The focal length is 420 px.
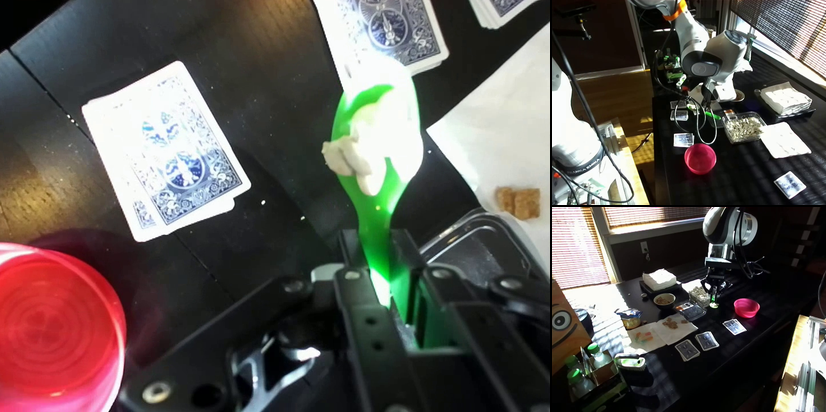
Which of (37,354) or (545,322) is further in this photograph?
(37,354)

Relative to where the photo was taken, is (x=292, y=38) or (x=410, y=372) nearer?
(x=410, y=372)

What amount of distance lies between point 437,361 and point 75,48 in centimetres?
26.2

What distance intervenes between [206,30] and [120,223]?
0.428 ft

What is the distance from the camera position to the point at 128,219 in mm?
269

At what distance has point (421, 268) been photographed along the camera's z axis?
0.130 metres

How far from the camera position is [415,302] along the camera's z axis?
0.131 meters

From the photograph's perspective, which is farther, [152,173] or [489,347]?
[152,173]

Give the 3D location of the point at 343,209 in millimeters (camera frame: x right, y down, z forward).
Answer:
(45, 2, 275)

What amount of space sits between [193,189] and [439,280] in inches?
7.07

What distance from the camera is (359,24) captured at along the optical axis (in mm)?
257

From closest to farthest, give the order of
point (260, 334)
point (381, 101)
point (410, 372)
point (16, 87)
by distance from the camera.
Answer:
point (410, 372) → point (260, 334) → point (381, 101) → point (16, 87)

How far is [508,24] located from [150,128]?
24.0cm

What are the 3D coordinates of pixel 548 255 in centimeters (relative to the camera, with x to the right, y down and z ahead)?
(19.1, 3.4, 28.3)

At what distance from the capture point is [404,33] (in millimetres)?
259

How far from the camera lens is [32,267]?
0.265 meters

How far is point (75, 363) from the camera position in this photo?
271 mm

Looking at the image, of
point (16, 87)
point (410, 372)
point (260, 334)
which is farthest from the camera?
point (16, 87)

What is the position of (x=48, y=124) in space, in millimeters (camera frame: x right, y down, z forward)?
(-136, -49, 263)

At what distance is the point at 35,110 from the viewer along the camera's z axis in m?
0.262

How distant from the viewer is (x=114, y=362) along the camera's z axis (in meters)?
0.263

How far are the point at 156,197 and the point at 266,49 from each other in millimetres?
115

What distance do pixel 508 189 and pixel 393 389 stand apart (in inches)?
9.84
